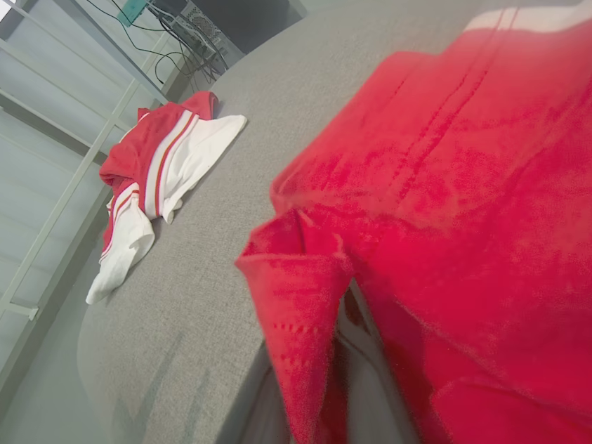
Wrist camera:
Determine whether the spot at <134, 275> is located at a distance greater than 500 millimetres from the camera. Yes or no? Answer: No.
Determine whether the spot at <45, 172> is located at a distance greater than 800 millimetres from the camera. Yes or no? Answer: Yes.
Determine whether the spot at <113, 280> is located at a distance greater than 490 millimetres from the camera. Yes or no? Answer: No.
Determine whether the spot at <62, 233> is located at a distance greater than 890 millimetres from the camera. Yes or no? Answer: Yes.
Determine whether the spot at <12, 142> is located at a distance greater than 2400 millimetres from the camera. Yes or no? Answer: No.
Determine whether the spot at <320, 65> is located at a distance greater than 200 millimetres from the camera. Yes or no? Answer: Yes.
